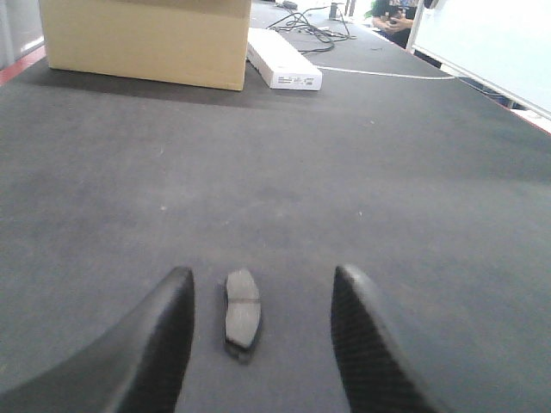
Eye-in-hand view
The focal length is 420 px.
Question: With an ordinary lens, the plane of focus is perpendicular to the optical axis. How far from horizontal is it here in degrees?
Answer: 58°.

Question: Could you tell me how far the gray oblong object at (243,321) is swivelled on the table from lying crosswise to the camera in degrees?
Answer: 84°.

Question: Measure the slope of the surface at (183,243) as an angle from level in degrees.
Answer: 0°.

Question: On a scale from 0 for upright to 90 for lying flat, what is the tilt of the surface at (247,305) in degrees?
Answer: 88°.

